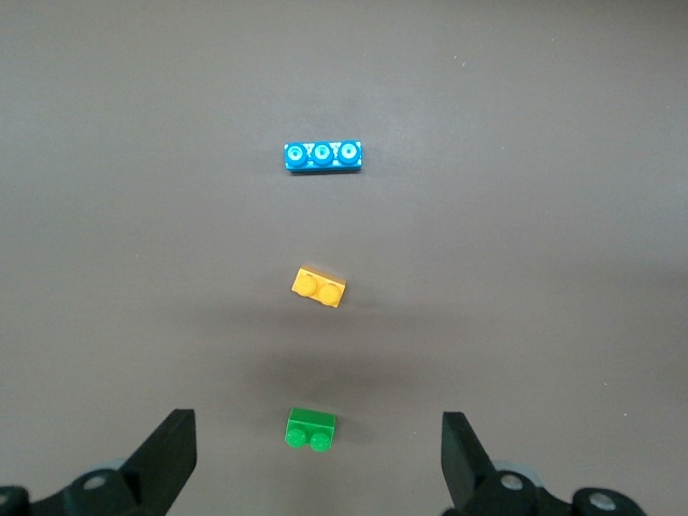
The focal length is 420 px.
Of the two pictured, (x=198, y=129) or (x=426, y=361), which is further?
(x=426, y=361)

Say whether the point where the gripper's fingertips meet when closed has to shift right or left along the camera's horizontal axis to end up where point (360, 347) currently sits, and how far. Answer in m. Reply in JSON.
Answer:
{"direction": "right", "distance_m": 0.029}

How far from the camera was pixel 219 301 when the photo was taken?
22.48 inches

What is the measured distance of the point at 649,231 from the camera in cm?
55.9

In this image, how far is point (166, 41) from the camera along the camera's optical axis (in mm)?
531

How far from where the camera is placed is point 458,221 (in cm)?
55.8

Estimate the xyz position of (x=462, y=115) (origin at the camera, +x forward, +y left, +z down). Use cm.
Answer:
(54.2, -15.1, -19.2)

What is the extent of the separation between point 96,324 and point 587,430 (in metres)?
0.710

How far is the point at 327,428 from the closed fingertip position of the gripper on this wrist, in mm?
419

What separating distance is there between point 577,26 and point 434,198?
0.283 m

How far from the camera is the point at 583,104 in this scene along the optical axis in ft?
1.773

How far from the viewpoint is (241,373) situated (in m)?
0.583

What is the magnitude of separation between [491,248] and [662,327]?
267 mm

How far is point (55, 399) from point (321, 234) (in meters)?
0.447

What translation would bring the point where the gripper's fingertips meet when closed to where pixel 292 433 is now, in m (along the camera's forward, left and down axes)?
(0.374, 0.060, 0.160)

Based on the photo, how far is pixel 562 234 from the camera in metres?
0.560

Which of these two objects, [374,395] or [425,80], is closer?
[425,80]

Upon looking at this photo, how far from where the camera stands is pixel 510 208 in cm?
55.6

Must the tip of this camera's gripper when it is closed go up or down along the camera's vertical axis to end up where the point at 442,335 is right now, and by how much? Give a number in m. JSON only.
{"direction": "down", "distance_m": 0.039}

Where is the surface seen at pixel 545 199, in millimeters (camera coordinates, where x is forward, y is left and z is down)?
(555, -265, -85)

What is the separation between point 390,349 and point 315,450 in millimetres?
184

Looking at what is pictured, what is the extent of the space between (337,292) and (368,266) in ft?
0.227

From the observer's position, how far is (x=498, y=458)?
59.7 cm

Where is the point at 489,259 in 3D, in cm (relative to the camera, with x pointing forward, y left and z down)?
(56.4, -19.3, -0.4)
